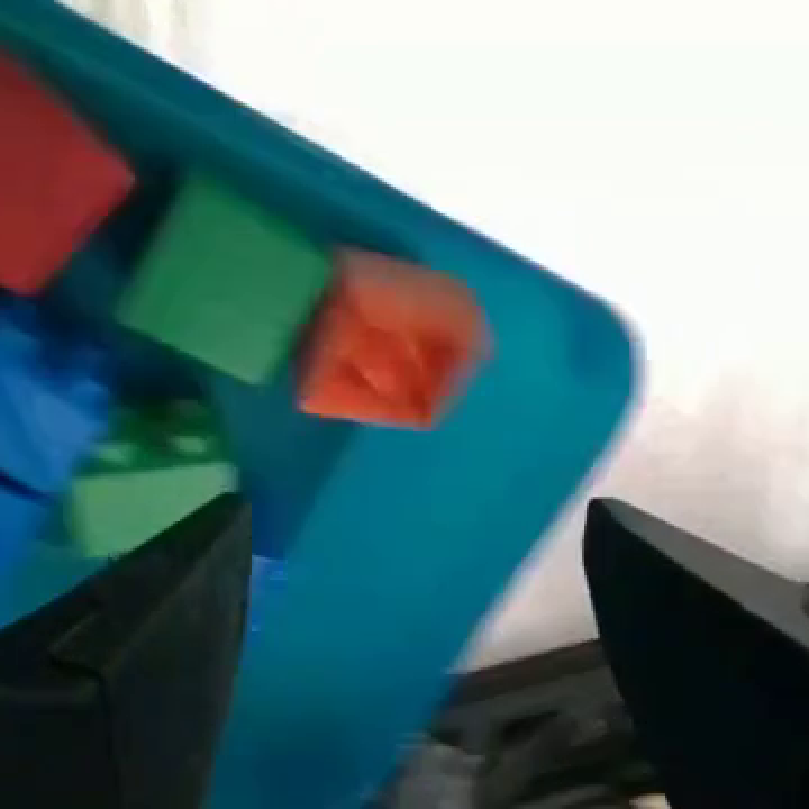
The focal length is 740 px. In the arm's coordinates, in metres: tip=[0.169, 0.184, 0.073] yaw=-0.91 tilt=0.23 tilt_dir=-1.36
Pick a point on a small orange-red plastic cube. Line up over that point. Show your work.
Small orange-red plastic cube: at (389, 340)
Going straight down, the gripper lands at: (363, 390)
Offset right in the picture ≈ 0.005 m
Offset up in the picture ≈ 0.011 m
Picture right, in the arm's axes = (cos(yaw), sin(yaw)) = (cos(-0.91), sin(-0.91)) = (0.614, -0.790)
Picture up, in the arm's axes = (-sin(yaw), cos(yaw)) = (0.790, 0.614)
Move = offset right · picture right + offset up · picture up = 0.005 · (0.614, -0.790) + 0.011 · (0.790, 0.614) = (0.012, 0.003) m
Goal = tip + move = (0.169, 0.184) + (0.012, 0.003) = (0.181, 0.187) m
Distance to move = √(0.012² + 0.003²) = 0.012 m
Lined up to begin with (within 0.02 m)? 0.012 < 0.02, so yes
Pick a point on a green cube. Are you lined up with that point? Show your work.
Green cube: at (221, 275)
Going straight down, the gripper lands at: (363, 390)
Offset right in the picture ≈ -0.028 m
Offset up in the picture ≈ 0.028 m
Picture right, in the arm's axes = (cos(yaw), sin(yaw)) = (cos(-0.91), sin(-0.91)) = (0.614, -0.790)
Picture up, in the arm's axes = (-sin(yaw), cos(yaw)) = (0.790, 0.614)
Move = offset right · picture right + offset up · picture up = -0.028 · (0.614, -0.790) + 0.028 · (0.790, 0.614) = (0.005, 0.039) m
Goal = tip + move = (0.169, 0.184) + (0.005, 0.039) = (0.174, 0.223) m
Distance to move = √(0.005² + 0.039²) = 0.039 m
Lined up (within 0.02 m)? 0.039 ≥ 0.02, so no
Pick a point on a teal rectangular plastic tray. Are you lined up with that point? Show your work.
Teal rectangular plastic tray: at (515, 486)
Going straight down, the gripper lands at: (363, 390)
Offset right in the picture ≈ 0.027 m
Offset up in the picture ≈ -0.014 m
Picture right, in the arm's axes = (cos(yaw), sin(yaw)) = (cos(-0.91), sin(-0.91)) = (0.614, -0.790)
Picture up, in the arm's axes = (-sin(yaw), cos(yaw)) = (0.790, 0.614)
Move = offset right · picture right + offset up · picture up = 0.027 · (0.614, -0.790) + (-0.014) · (0.790, 0.614) = (0.006, -0.030) m
Goal = tip + move = (0.169, 0.184) + (0.006, -0.030) = (0.175, 0.154) m
Distance to move = √(0.006² + (-0.030)²) = 0.031 m
Lined up (within 0.02 m)? 0.031 ≥ 0.02, so no
